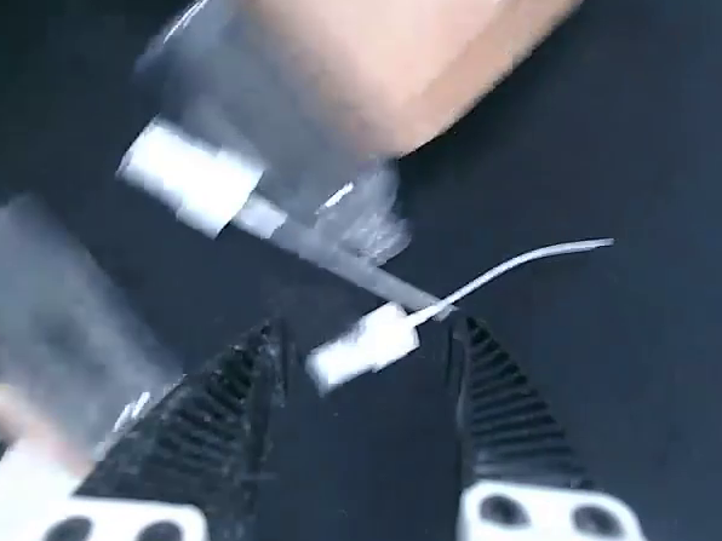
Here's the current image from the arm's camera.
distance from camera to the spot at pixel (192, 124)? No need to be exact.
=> 20 cm
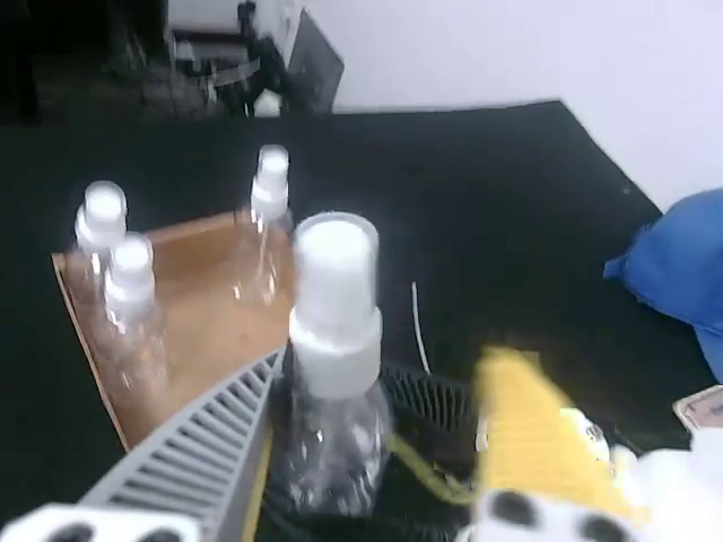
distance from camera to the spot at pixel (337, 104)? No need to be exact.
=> 137 cm
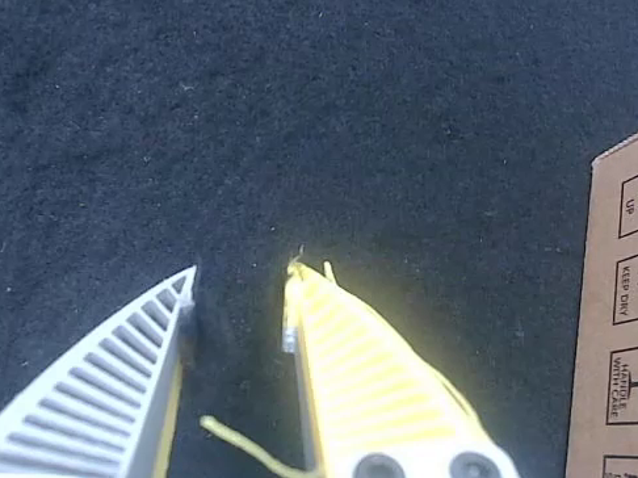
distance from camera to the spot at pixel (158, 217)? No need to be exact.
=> 18 cm
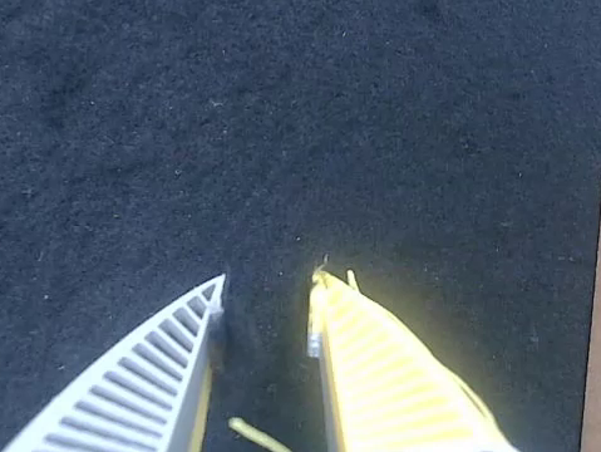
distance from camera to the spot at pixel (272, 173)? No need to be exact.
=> 20 cm
